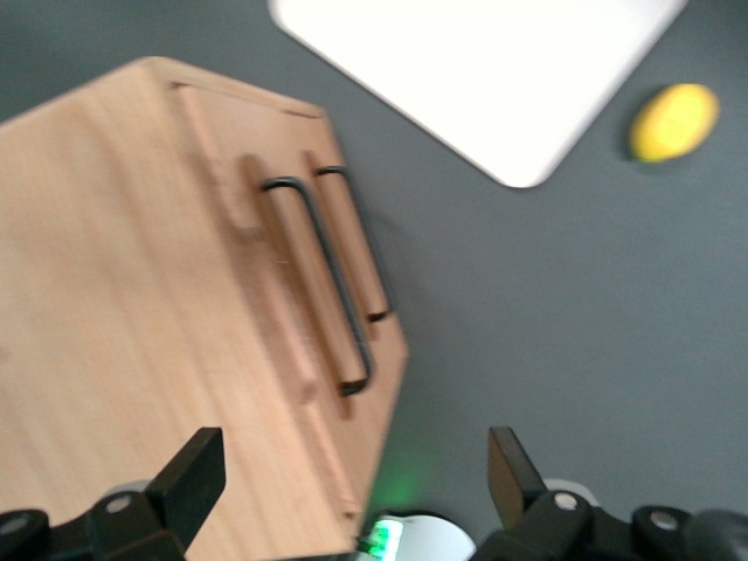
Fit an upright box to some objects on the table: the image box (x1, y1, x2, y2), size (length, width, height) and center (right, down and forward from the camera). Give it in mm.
- yellow lemon: [630, 83, 719, 162]; [97, 65, 40]; [316, -169, 468] mm

